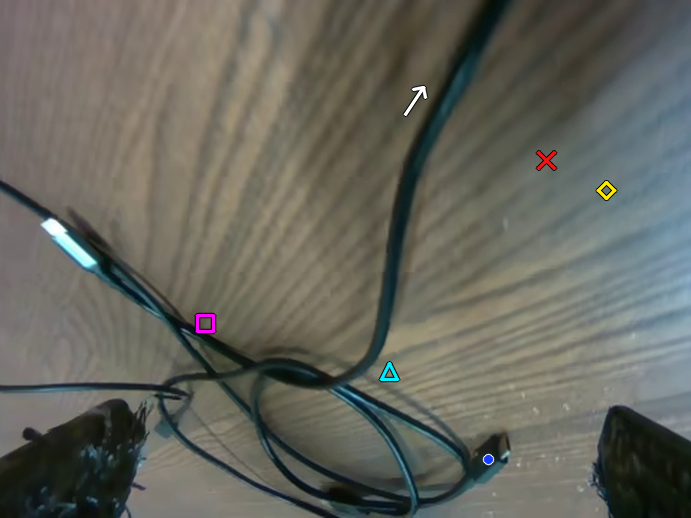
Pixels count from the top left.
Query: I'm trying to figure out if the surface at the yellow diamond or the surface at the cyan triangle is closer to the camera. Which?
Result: The surface at the yellow diamond.
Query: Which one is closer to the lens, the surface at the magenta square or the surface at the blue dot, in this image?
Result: The surface at the blue dot.
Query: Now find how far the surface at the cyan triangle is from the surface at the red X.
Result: Approx. 0.121 m.
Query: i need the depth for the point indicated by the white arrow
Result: Approx. 0.124 m.
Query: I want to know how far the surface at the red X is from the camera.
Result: Approx. 0.121 m.
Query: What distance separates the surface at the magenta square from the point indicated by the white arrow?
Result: Approx. 0.177 m.
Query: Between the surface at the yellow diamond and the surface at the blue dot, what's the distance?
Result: Approx. 0.143 m.
